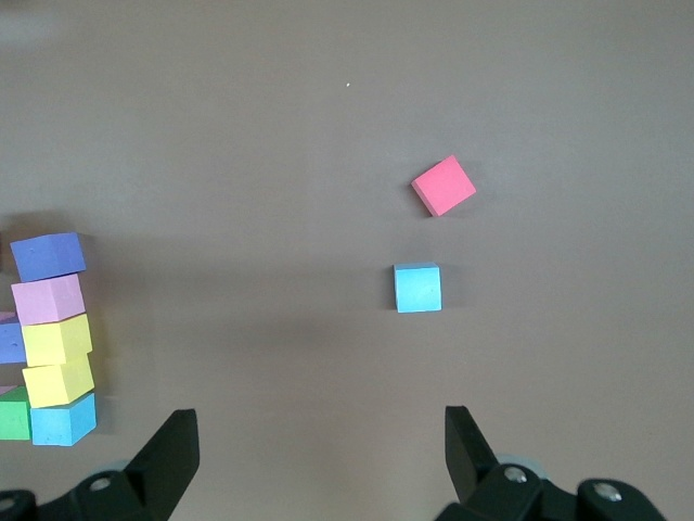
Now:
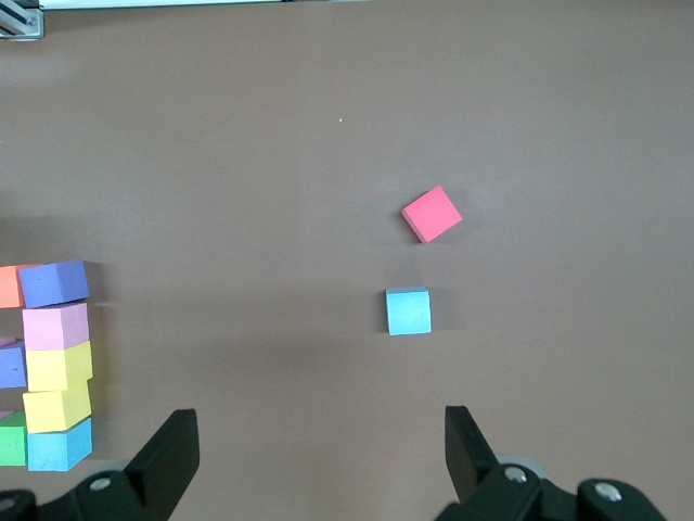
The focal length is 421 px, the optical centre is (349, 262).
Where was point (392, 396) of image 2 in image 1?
[399, 375]
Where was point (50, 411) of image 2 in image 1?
[51, 386]
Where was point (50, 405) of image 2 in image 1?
[50, 379]
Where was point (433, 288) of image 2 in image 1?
[443, 264]
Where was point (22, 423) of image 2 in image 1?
[24, 398]
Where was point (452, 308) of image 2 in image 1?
[463, 285]
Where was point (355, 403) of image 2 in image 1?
[361, 381]
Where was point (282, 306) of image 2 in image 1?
[286, 282]
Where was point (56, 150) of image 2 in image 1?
[48, 116]
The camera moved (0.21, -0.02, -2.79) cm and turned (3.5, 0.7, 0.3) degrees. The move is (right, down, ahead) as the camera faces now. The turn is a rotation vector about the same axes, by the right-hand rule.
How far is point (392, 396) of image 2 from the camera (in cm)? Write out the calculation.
Match in image 1: (399, 375)
Lens distortion: small
With the camera's turn undone = (399, 375) rotated by (-3.5, -0.7, -0.3) degrees = (395, 403)
Disparity in y = 403 - 396 = 7 px, too small to triangulate
Estimated depth ~ 66.4 cm
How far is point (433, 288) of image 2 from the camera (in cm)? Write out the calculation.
Match in image 1: (443, 264)
Lens distortion: small
With the camera's turn undone = (443, 264) rotated by (-3.5, -0.7, -0.3) degrees = (438, 289)
Disparity in x = 438 - 433 = 5 px, too small to triangulate
Estimated depth ~ 65.0 cm
